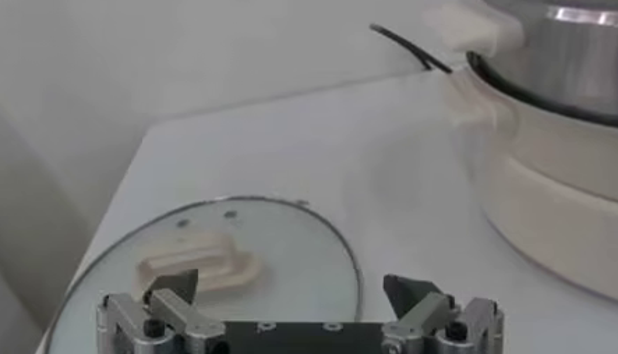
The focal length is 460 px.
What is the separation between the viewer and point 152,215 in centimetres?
53.6

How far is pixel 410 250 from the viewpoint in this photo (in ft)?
1.413

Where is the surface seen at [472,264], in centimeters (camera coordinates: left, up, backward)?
(-13.9, -7.5, -40.8)

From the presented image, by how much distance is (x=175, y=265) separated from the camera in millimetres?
397

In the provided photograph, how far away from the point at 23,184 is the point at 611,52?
89.8cm

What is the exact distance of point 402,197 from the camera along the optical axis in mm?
494

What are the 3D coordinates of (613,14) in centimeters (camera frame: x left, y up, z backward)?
(-15.7, 8.4, -25.0)

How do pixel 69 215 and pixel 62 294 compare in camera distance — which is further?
pixel 62 294

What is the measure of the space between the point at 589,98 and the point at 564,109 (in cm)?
1.8

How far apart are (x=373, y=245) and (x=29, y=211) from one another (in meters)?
0.729

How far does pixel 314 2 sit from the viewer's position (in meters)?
0.659

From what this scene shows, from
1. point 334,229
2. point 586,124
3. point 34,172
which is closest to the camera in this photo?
point 586,124

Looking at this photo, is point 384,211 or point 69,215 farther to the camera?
point 69,215

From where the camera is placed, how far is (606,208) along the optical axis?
312mm

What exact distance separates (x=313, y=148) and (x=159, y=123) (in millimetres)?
299

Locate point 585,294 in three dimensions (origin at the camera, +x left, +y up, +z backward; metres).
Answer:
(-0.207, -0.089, -0.365)

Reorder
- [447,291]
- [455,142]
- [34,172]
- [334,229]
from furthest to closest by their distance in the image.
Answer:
[34,172] → [455,142] → [334,229] → [447,291]

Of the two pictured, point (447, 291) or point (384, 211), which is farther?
point (384, 211)

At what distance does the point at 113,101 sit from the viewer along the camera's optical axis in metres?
0.729

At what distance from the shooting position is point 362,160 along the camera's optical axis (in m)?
0.561

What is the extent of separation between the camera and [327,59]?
708 millimetres

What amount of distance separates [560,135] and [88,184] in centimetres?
76.8

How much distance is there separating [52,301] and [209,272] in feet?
2.651
